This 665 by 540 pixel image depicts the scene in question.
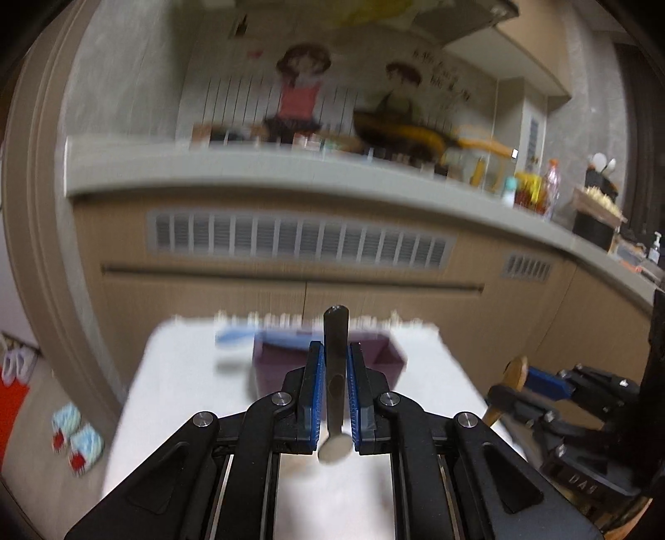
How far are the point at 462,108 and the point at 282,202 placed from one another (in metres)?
1.021

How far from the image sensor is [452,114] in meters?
0.850

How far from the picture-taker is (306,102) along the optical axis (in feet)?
2.495

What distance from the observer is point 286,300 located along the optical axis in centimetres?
47.4

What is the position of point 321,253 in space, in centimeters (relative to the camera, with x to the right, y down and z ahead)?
(-2.0, -4.7, 44.3)

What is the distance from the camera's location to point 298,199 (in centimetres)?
39.3

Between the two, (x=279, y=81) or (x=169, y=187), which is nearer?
(x=169, y=187)

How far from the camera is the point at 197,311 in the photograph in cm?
44.5

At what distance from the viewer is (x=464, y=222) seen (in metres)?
0.469

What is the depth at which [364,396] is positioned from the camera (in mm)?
88

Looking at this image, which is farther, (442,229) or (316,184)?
(442,229)

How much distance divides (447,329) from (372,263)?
0.293 meters

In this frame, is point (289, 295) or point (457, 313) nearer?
point (289, 295)

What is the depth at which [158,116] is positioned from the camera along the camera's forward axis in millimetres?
541

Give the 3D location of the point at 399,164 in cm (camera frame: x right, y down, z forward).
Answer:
(17.8, -31.5, 62.6)

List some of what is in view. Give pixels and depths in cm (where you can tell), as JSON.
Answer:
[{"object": "metal fork", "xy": [335, 366]}, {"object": "white table", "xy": [187, 374], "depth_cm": 33.5}, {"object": "kitchen counter", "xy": [291, 175], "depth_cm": 35.1}, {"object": "purple organizer box", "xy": [391, 362]}]

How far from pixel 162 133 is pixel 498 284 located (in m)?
1.116

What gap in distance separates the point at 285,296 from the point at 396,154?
0.462m
